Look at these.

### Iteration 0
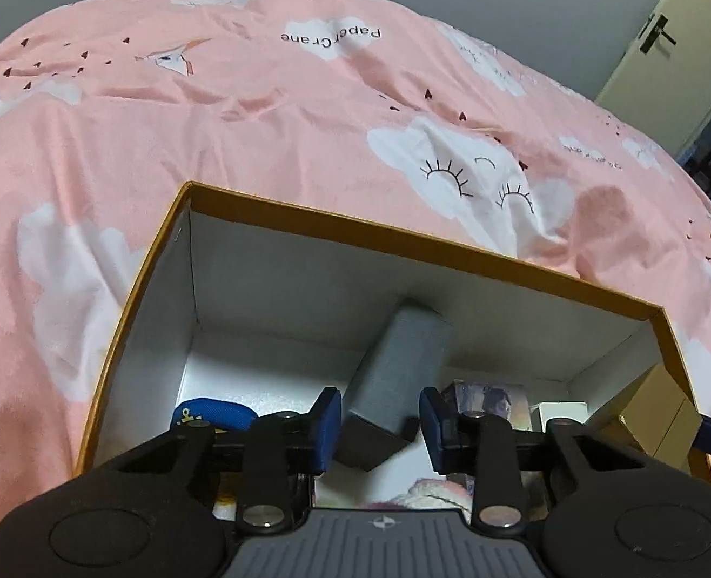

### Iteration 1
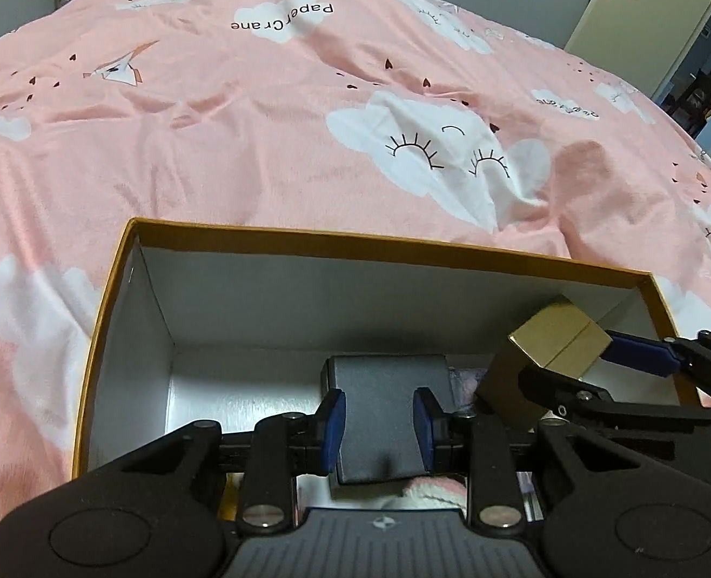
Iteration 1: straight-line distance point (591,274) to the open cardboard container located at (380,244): 13 centimetres
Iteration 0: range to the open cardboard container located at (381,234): 18 centimetres
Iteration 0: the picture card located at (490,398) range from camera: 25 centimetres
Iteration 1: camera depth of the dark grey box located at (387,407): 21 centimetres
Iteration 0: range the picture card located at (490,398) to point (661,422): 12 centimetres
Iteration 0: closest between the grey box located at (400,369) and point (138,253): the grey box located at (400,369)
